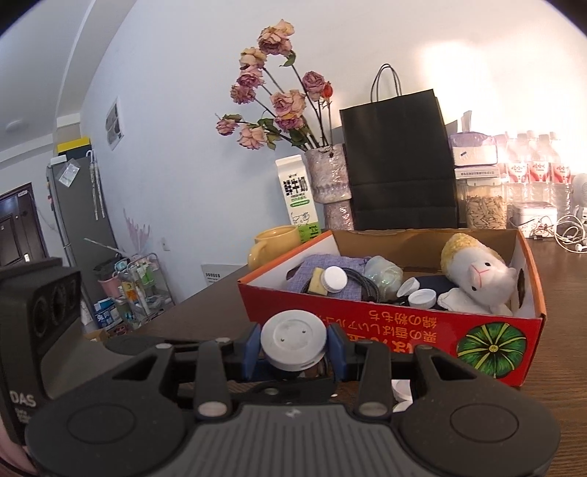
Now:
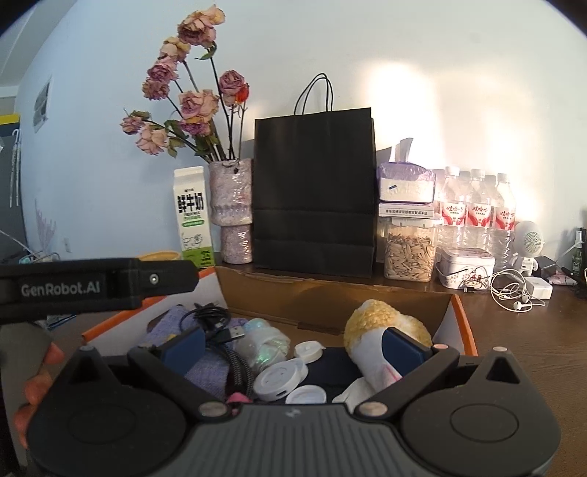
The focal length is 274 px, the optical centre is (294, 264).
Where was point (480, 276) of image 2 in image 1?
[546, 225]
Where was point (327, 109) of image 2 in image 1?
[397, 94]
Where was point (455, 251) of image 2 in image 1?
[523, 205]
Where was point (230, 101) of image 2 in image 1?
[315, 97]
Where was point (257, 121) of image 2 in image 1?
[341, 111]
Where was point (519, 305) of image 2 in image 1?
[580, 247]
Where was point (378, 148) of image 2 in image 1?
[446, 122]
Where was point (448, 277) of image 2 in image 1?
[520, 227]
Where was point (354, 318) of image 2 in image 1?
[447, 246]
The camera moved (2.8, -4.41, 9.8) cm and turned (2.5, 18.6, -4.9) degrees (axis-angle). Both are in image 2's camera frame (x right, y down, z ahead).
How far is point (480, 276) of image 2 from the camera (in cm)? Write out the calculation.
Match in image 1: (546, 225)
Lens distortion: too large to triangulate
Depth by eye ≈ 42.1 cm
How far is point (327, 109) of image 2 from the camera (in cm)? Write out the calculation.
Match in image 1: (397, 94)
Lens distortion: too large to triangulate
Depth by eye ≈ 54.1 cm
